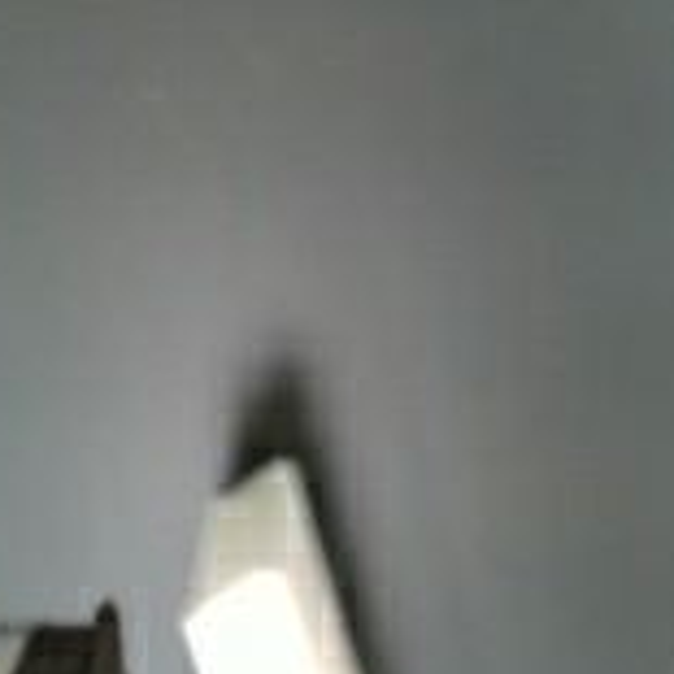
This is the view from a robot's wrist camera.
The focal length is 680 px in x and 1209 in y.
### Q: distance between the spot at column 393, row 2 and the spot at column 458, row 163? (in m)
My estimate is 0.026 metres.

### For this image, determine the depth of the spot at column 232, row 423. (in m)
Roughly 0.178 metres.

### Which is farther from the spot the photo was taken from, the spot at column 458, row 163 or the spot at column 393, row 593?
That's the spot at column 393, row 593.

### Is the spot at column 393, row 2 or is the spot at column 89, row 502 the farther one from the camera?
The spot at column 89, row 502 is the more distant one.

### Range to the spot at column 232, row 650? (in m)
Its depth is about 0.154 metres.

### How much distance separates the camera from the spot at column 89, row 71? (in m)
It's about 0.161 metres away.

